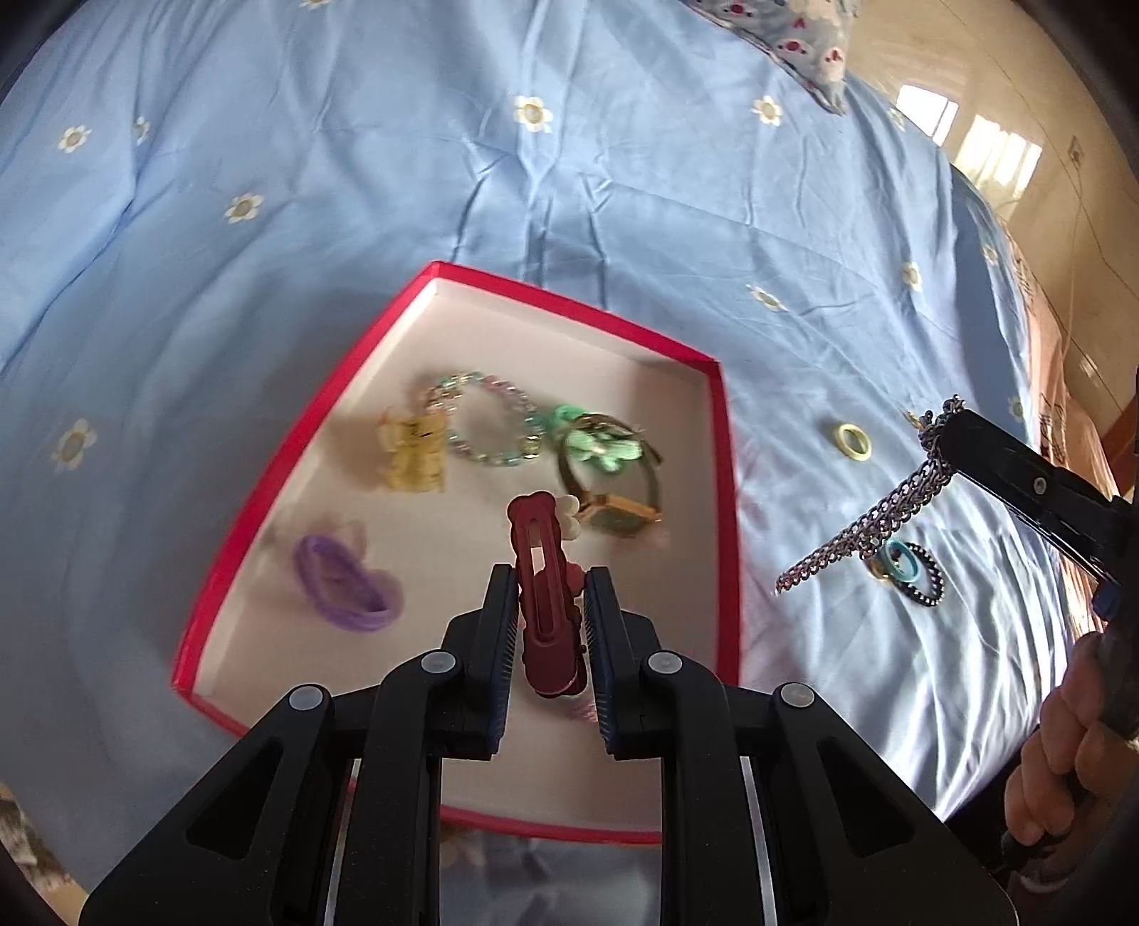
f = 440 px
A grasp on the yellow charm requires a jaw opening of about 2.5 cm.
